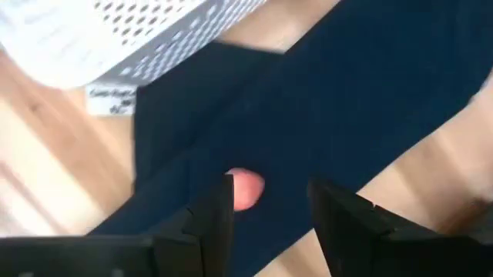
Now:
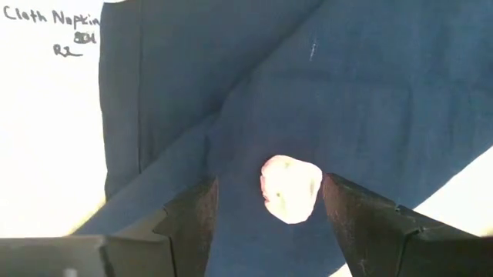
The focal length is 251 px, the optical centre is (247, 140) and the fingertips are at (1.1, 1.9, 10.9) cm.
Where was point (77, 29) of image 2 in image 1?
[123, 98]
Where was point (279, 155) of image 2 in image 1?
[235, 167]
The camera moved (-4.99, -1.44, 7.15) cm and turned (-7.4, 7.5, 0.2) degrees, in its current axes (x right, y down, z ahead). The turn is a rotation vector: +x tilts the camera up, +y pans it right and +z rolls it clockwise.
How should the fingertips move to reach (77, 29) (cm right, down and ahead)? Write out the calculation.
Same point in image 1: (123, 98)
Lens distortion: small, but the parallax is too slight for a reliable depth
Depth by eye ~ 10.6 cm
Right of the camera = (x - centre x) * depth / focal length = (77 - 247) * 10.6 / 251 = -7.2 cm
Down from the camera = (y - centre y) * depth / focal length = (29 - 140) * 10.6 / 251 = -4.7 cm
From the fingertips = (right, down, depth) - fingertips = (-7.2, -4.7, 10.6) - (1.1, 1.9, 10.9) = (-8.3, -6.6, -0.3) cm
Is that point where the fingertips would close? no
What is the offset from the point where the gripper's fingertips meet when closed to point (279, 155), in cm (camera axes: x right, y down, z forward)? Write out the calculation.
Same point in image 1: (235, 167)
Lens distortion: small
Without the rotation = (235, 167) rotated by (7.4, -7.5, -0.2) degrees = (202, 135)
Shift in x = 202 - 279 = -77 px
Pixels from centre = 202 - 247 = -45 px
Depth = (focal length * move right - pixels from centre * move ahead) / shift = (251 * (-4.99) - (-45) * 7.15) / (-77) = (-1252.49 - (-321.75)) / (-77) = -930.74 / (-77) = 12.1 cm
Right of the camera = (x - centre x) * depth / focal length = (279 - 247) * 12.1 / 251 = 1.5 cm
Down from the camera = (y - centre y) * depth / focal length = (155 - 140) * 12.1 / 251 = 0.7 cm
From the fingertips = (right, down, depth) - fingertips = (1.5, 0.7, 12.1) - (1.1, 1.9, 10.9) = (0.4, -1.2, 1.2) cm
Is that point where the fingertips would close? no
